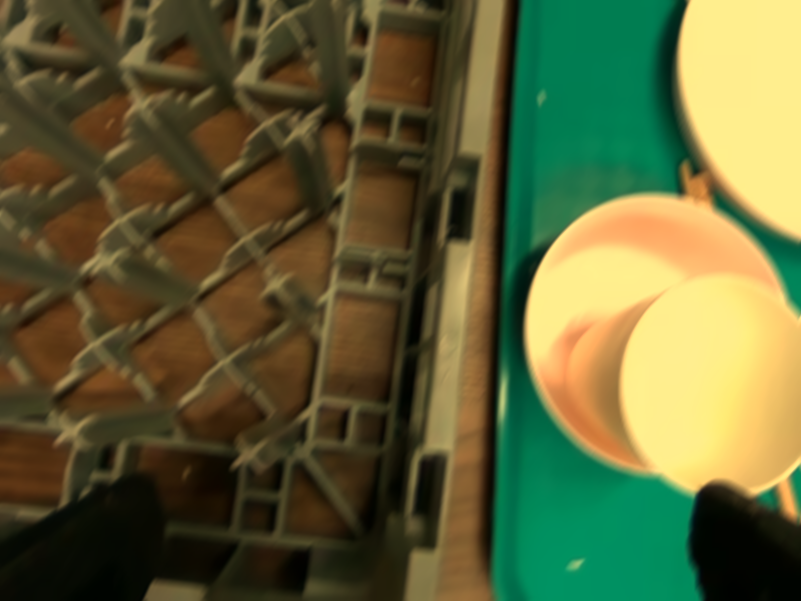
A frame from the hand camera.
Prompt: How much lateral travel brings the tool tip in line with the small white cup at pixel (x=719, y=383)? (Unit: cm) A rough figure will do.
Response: Right by 11 centimetres

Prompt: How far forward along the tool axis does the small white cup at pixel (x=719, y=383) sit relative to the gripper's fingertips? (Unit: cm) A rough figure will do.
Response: 11 centimetres

